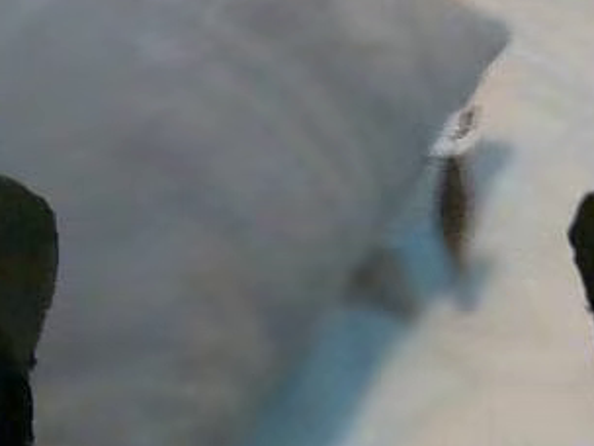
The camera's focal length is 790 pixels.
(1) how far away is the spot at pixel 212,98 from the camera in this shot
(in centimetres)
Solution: The range from the camera to the spot at pixel 212,98 is 23.0cm.
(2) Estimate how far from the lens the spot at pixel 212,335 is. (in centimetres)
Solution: The depth of the spot at pixel 212,335 is 20.5cm.
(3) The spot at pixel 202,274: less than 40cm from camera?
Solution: yep
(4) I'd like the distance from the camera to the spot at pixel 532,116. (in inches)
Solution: Looking through the camera, the spot at pixel 532,116 is about 17.4in away.
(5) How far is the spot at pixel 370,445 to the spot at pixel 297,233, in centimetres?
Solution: The 3D distance between the spot at pixel 370,445 and the spot at pixel 297,233 comes to 9.7cm.
